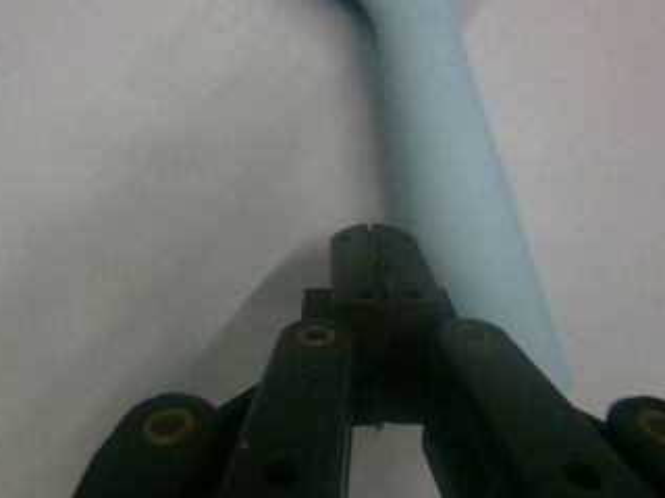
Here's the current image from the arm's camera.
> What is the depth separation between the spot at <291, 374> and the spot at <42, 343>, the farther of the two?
4.7 cm.
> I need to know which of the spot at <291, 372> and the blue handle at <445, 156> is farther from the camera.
The blue handle at <445, 156>.
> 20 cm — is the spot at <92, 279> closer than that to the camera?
Yes.
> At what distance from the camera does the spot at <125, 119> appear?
12.2 cm.
